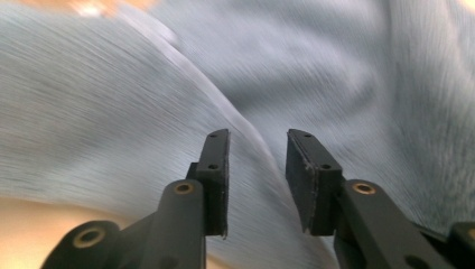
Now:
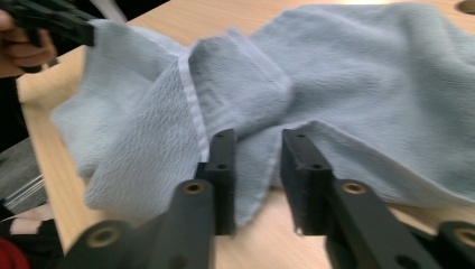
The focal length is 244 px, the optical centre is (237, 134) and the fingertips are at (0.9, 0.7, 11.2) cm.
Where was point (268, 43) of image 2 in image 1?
[187, 9]
